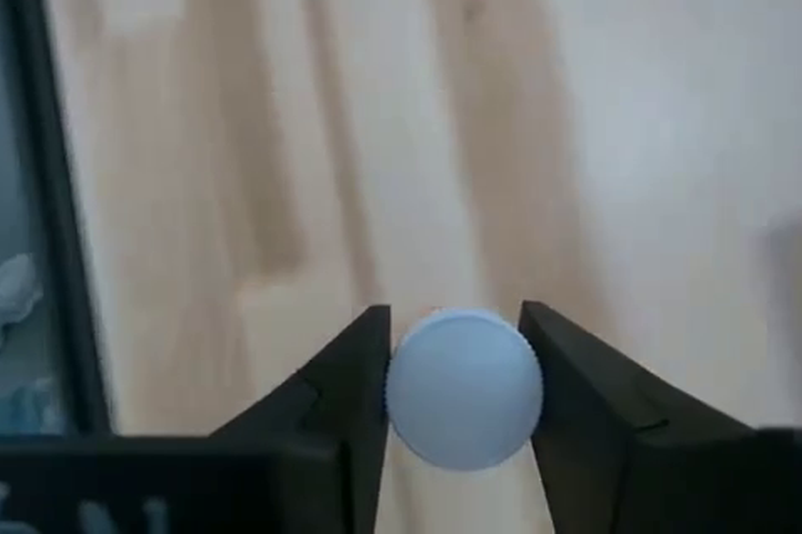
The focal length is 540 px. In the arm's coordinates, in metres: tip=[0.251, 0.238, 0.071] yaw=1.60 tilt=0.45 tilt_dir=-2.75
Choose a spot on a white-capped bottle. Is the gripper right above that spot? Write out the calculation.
White-capped bottle: at (462, 387)
Where the gripper would land: (447, 327)
Gap right in the picture ~ 0.005 m
Gap up in the picture ~ -0.007 m
Picture right, in the arm's axes = (cos(yaw), sin(yaw)) = (cos(1.60), sin(1.60)) = (-0.029, 1.000)
Picture up, in the arm's axes = (-sin(yaw), cos(yaw)) = (-1.000, -0.029)
Move = gap right * picture right + gap up * picture up = 0.005 * (-0.029, 1.000) + (-0.007) * (-1.000, -0.029) = (0.007, 0.005) m
Goal = tip + move = (0.251, 0.238) + (0.007, 0.005) = (0.258, 0.243) m
Length of the move = sqrt(0.007**2 + 0.005**2) = 0.009 m
Lined up (within 0.02 m)? 0.009 < 0.02, so yes
